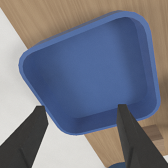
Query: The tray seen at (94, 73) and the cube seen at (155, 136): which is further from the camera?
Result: The cube
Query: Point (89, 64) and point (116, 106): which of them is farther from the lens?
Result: Point (116, 106)
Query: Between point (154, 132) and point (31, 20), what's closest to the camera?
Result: Point (31, 20)
